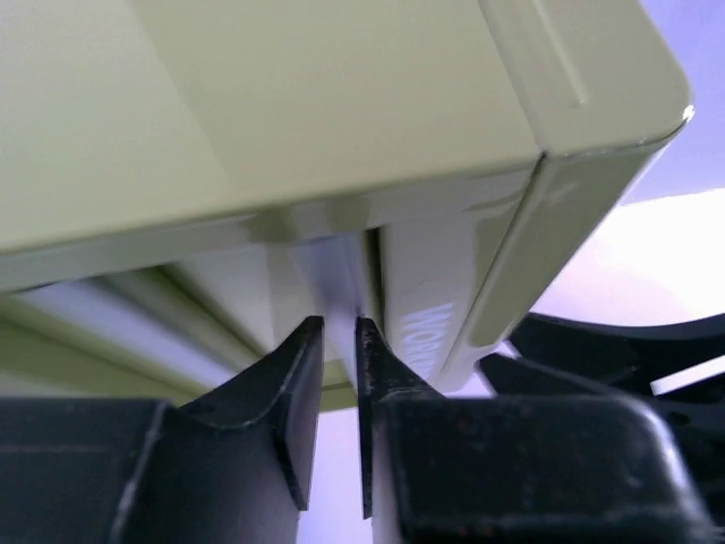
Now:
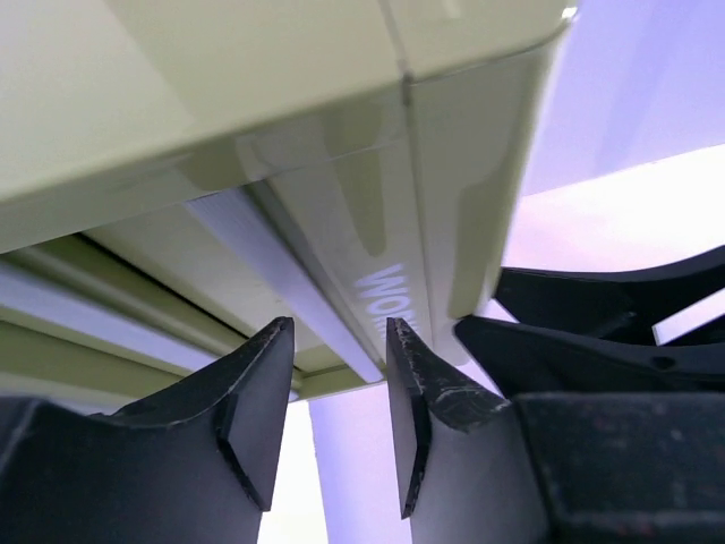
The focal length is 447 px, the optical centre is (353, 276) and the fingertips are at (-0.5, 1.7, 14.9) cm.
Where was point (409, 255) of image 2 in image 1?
[463, 297]
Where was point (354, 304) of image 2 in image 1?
[395, 334]
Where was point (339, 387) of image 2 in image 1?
[341, 404]
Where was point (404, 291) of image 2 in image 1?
[443, 326]
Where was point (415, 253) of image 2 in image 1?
[469, 296]
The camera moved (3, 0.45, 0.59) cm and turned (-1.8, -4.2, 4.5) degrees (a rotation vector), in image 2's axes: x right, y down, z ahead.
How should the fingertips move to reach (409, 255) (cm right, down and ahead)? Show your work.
Match in image 1: (463, 297)
Lens distortion: small
Corrected for the turn = (463, 297) rotated by (1.8, 4.2, -4.5) degrees = (499, 273)
Parallax in x = 499 - 409 = 90 px
Pixels from centre = 499 - 353 = 146 px
Depth = (focal length × move right - pixels from centre × move ahead) / parallax = (447 × 3 - 146 × 0.59) / 90 = (1341 - 86.14) / 90 = 1254.86 / 90 = 13.9 cm
Right of the camera = (x - centre x) × depth / focal length = (409 - 353) × 13.9 / 447 = 1.7 cm
Down from the camera = (y - centre y) × depth / focal length = (255 - 276) × 13.9 / 447 = -0.7 cm
Offset = (right, down, depth) - fingertips = (1.7, -0.7, 13.9) - (-0.5, 1.7, 14.9) = (2.2, -2.4, -1.0) cm
If I closed now, would that point be between the fingertips? no
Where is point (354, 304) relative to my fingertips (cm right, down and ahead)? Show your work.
Match in image 1: (395, 334)
Lens distortion: small
Corrected for the turn = (395, 334) rotated by (1.8, 4.2, -4.5) degrees = (432, 316)
Parallax in x = 432 - 354 = 78 px
Pixels from centre = 432 - 353 = 79 px
Depth = (focal length × move right - pixels from centre × move ahead) / parallax = (447 × 3 - 79 × 0.59) / 78 = (1341 - 46.61) / 78 = 1294.39 / 78 = 16.6 cm
Right of the camera = (x - centre x) × depth / focal length = (354 - 353) × 16.6 / 447 = 0.0 cm
Down from the camera = (y - centre y) × depth / focal length = (304 - 276) × 16.6 / 447 = 1.0 cm
Offset = (right, down, depth) - fingertips = (0.0, 1.0, 16.6) - (-0.5, 1.7, 14.9) = (0.5, -0.7, 1.7) cm
If I closed now, would that point be between the fingertips? maybe
